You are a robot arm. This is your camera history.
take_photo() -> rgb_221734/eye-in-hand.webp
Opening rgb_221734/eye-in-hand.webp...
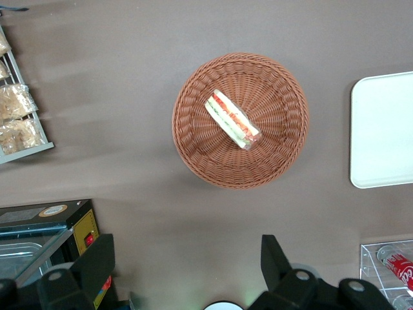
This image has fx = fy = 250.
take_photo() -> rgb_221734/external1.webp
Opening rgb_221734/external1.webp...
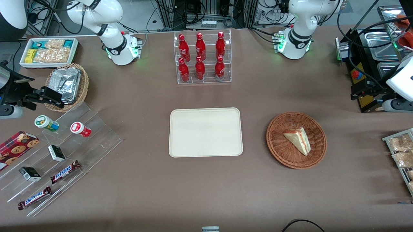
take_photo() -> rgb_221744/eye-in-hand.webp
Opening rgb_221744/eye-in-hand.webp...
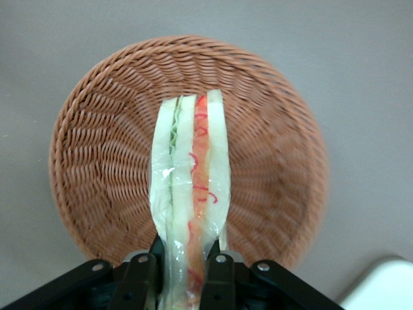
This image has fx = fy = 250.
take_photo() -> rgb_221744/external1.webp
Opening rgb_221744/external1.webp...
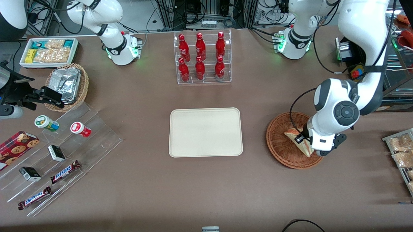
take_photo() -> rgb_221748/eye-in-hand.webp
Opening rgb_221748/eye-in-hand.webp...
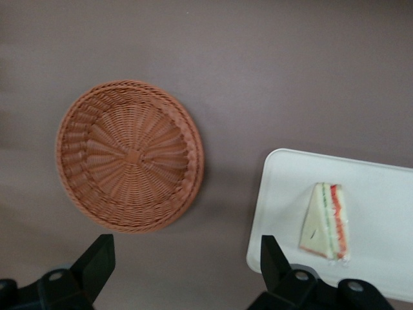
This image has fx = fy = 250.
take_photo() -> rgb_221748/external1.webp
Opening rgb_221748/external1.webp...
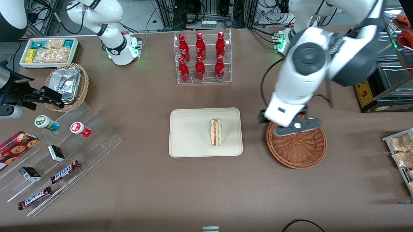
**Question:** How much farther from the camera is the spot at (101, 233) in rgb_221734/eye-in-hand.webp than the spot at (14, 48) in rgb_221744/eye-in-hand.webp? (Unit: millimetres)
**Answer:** 379 mm

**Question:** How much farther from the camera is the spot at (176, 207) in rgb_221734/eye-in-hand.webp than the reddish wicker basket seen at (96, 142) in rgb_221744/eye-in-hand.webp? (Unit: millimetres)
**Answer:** 357 mm

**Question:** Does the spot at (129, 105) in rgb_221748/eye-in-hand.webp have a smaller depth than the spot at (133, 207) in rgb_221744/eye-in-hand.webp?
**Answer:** No

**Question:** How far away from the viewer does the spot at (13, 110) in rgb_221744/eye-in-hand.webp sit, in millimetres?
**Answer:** Approximately 316 mm

